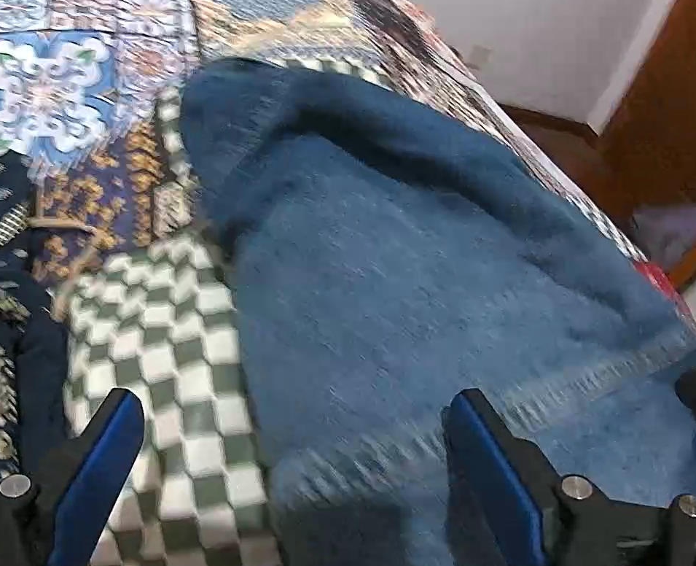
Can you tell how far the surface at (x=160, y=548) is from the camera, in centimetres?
13.3 centimetres
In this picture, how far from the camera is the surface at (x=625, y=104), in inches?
66.5 inches
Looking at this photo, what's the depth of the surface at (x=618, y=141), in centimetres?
177.7 centimetres
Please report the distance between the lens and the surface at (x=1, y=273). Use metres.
0.209 metres
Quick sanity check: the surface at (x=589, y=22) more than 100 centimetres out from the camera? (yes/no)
yes
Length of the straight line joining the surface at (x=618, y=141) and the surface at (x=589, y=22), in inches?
23.1 inches
